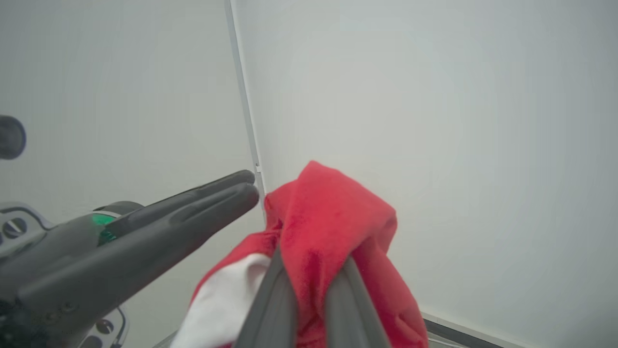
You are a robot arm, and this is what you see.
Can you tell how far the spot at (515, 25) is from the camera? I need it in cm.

around 40.6 cm

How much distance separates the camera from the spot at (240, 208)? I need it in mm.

around 141 mm

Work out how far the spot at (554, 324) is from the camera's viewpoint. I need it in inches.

around 19.7 in

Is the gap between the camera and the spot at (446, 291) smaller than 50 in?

yes

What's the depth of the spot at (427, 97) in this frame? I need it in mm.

around 533 mm

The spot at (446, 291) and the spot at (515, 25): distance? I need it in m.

around 0.620 m

